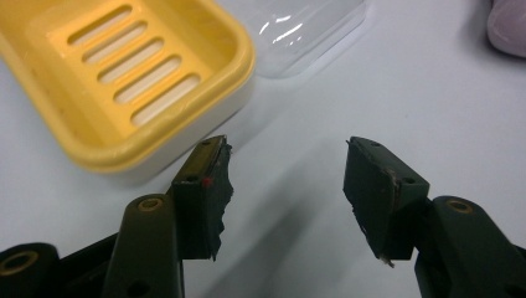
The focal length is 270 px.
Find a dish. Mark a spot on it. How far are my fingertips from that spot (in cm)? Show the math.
Where the fingertips would meet: pixel (286, 167), depth ≈ 11.4 cm
Dish: pixel (124, 80), depth ≈ 14.7 cm
Forward = object depth − fingertip depth = 14.7 − 11.4 = 3.3 cm
Right of the fingertips ≈ -8.5 cm
Down from the fingertips ≈ -4.5 cm
Total distance = √(forward² + right² + down²) = √(3.3² + (-8.5)² + (-4.5)²) = 10.2 cm
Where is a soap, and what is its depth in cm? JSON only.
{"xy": [509, 24], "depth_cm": 14.4}
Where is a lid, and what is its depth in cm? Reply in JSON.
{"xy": [304, 24], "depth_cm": 17.1}
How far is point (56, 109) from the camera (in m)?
0.111
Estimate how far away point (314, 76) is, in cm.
15.7
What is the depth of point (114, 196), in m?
0.134
